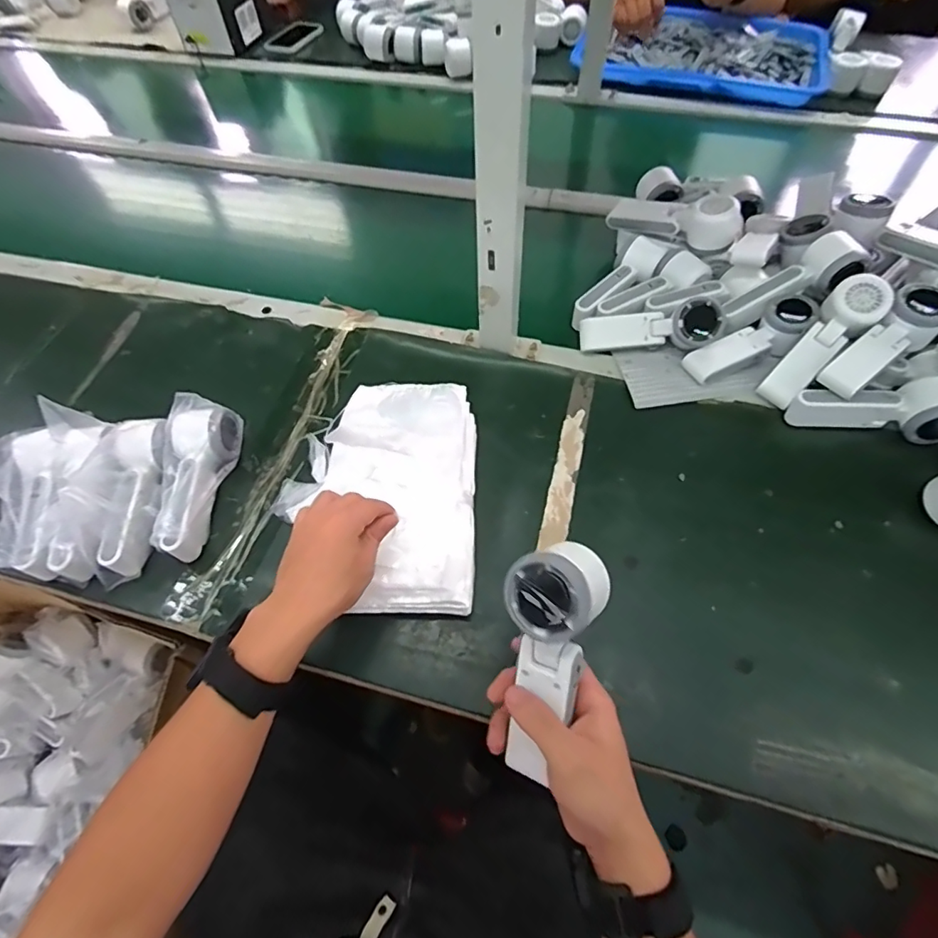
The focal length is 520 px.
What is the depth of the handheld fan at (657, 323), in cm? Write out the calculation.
Edges: (579, 345), (724, 317)
Actual span ≈ 18.0 cm
Apparent span = √((724 − 579)² + (345 − 317)²) = 148 px
Depth = focal length × actual span / apparent span = 520 × 18.0 / 148 = 63.2 cm
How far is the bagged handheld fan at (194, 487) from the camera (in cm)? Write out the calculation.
Edges: (215, 402), (160, 551)
Actual span ≈ 17.0 cm
Apparent span = √((215 − 160)² + (551 − 402)²) = 159 px
Depth = focal length × actual span / apparent span = 520 × 17.0 / 159 = 55.6 cm
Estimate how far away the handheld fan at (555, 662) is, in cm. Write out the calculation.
Edges: (575, 541), (507, 764)
Actual span ≈ 16.1 cm
Apparent span = √((575 − 507)² + (764 − 541)²) = 233 px
Depth = focal length × actual span / apparent span = 520 × 16.1 / 233 = 35.9 cm
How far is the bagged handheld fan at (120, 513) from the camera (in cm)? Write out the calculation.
Edges: (124, 422), (118, 585)
Actual span ≈ 16.6 cm
Apparent span = √((124 − 118)² + (585 − 422)²) = 163 px
Depth = focal length × actual span / apparent span = 520 × 16.6 / 163 = 53.0 cm
